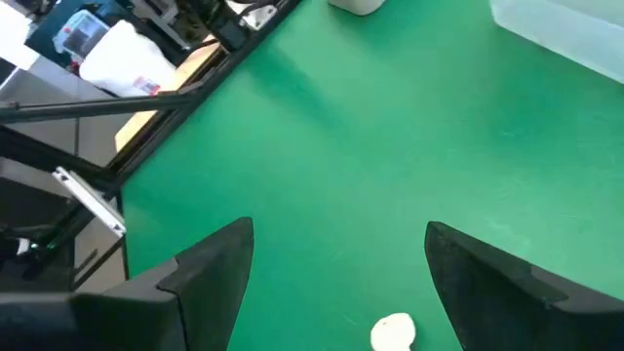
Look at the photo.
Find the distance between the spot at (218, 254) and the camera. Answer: 7.6 centimeters
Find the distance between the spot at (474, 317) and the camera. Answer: 8.0 centimeters
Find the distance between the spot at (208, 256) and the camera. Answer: 7.4 centimeters
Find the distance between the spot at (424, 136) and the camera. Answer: 31.9 centimeters
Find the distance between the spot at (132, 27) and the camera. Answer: 200.6 centimeters
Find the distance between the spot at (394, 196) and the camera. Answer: 30.9 centimeters
